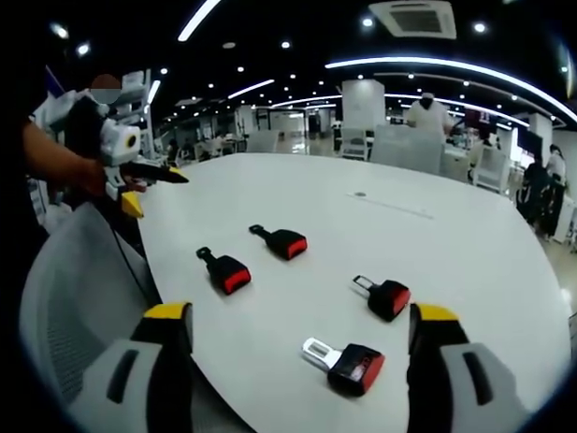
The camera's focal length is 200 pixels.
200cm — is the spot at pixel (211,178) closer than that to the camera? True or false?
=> True.
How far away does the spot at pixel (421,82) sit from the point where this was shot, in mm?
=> The distance from the camera to the spot at pixel (421,82) is 3719mm.
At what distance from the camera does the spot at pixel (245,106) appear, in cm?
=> The distance from the camera to the spot at pixel (245,106) is 592.4cm.
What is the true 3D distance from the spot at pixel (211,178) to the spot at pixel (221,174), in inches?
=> The actual distance between the spot at pixel (211,178) and the spot at pixel (221,174) is close to 3.4in.
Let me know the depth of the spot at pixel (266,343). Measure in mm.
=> The distance between the lens and the spot at pixel (266,343) is 197mm.
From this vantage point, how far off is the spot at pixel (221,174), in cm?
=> The spot at pixel (221,174) appears at a camera distance of 106.4cm.
